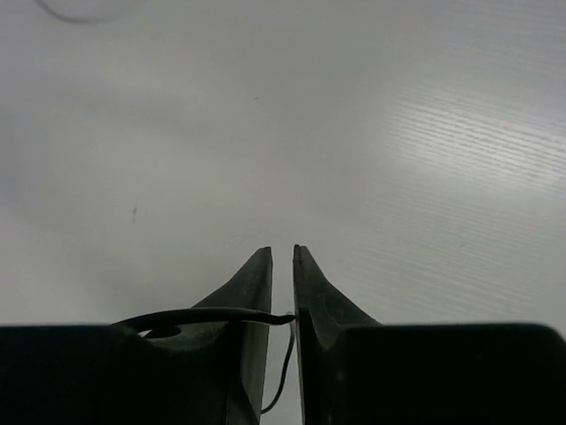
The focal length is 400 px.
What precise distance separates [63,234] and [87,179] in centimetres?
5.1

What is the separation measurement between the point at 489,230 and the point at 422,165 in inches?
2.45

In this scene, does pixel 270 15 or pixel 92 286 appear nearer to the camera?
pixel 270 15

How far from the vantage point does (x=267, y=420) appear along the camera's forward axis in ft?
0.973

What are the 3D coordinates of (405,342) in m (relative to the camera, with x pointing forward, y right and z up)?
(0.032, 0.010, -0.011)

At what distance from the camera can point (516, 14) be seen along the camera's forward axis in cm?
26.3

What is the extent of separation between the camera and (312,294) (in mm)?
96

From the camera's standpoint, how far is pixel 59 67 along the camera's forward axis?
349mm

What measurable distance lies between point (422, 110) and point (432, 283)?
4.75 inches

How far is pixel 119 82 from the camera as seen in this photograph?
334mm

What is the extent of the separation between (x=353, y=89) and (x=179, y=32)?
0.150 metres

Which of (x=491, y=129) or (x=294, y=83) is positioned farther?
(x=294, y=83)

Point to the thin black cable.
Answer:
(204,315)

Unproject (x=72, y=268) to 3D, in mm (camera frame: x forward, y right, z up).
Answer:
(340, -176, -47)

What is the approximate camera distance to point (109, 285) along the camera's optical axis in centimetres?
33.1

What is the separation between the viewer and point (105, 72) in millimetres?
338

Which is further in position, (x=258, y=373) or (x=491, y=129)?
(x=491, y=129)

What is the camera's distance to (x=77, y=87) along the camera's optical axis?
0.344m
